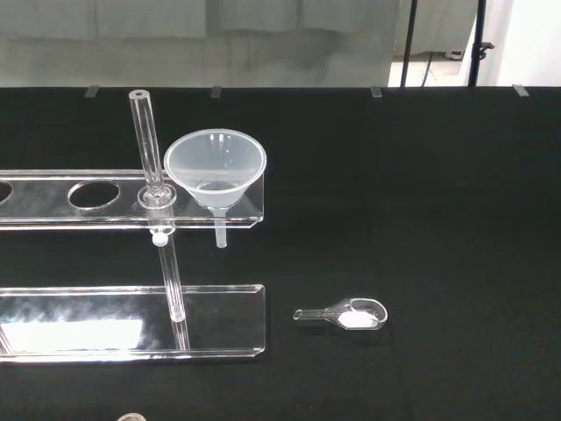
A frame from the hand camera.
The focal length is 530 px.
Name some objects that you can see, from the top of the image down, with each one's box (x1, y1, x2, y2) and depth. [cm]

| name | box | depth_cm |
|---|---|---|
| clear glass tube | [129, 89, 164, 197] | 42.2 |
| clear acrylic rack | [0, 90, 266, 363] | 48.4 |
| white plastic funnel | [164, 129, 266, 248] | 49.2 |
| clear glass tube | [158, 234, 186, 322] | 53.3 |
| clear glass weighing scoop | [293, 298, 387, 330] | 61.2 |

